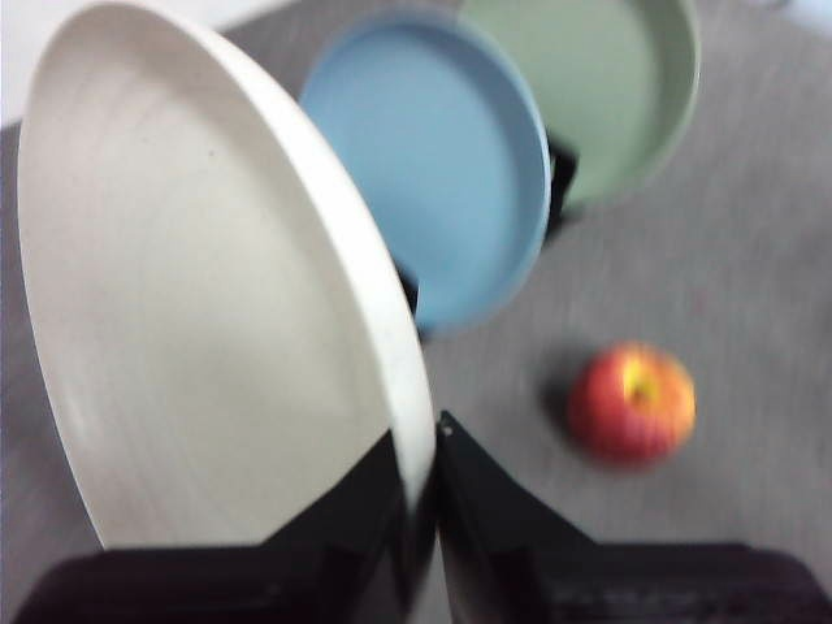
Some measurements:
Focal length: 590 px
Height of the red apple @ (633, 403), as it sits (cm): 6.8
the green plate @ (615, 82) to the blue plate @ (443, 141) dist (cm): 15.3
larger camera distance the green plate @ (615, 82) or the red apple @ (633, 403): green plate
